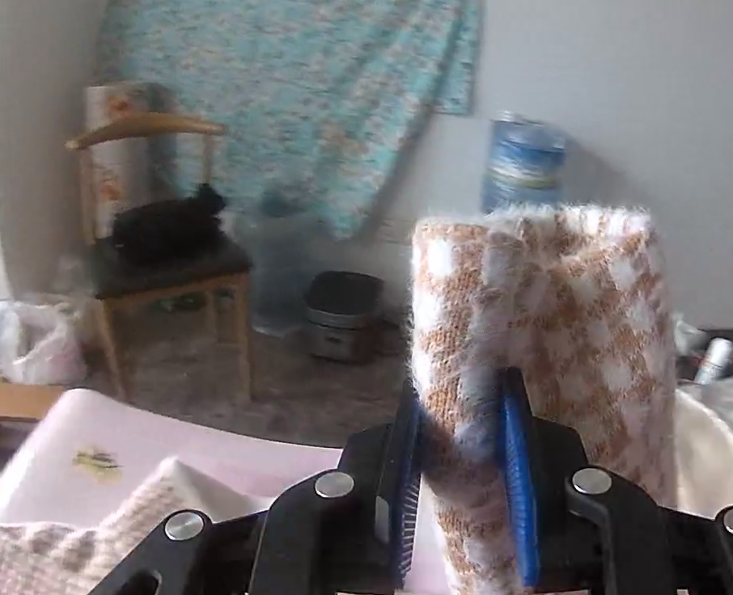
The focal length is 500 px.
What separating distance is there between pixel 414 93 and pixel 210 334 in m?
1.019

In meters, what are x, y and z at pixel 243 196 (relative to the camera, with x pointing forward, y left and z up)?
(1.687, 0.436, 0.343)

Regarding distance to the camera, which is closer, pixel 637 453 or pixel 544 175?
pixel 637 453

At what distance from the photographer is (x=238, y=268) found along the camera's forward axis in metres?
1.131

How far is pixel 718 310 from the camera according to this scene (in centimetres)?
176.6

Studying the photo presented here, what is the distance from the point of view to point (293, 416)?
1.302m

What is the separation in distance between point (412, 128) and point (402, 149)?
79mm

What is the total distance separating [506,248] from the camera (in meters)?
0.109

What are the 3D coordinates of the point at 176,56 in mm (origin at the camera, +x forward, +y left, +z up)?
(1490, 688, 803)

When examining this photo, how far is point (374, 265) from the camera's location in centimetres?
178.3

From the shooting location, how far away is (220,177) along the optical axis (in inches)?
66.02

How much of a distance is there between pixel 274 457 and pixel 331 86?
131.4 cm

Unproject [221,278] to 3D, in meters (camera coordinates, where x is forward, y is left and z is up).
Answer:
(1.112, 0.335, 0.040)

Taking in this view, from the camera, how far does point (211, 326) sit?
1618 mm

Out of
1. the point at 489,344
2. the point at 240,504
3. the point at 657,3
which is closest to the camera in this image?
the point at 489,344

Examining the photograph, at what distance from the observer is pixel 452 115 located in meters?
1.540

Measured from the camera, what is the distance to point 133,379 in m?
1.329

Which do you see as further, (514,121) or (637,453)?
(514,121)

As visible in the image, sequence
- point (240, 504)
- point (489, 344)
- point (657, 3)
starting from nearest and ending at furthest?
point (489, 344)
point (240, 504)
point (657, 3)

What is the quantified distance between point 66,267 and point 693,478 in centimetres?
172.5

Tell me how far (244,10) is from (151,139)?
0.526m

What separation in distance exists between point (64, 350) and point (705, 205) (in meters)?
2.248
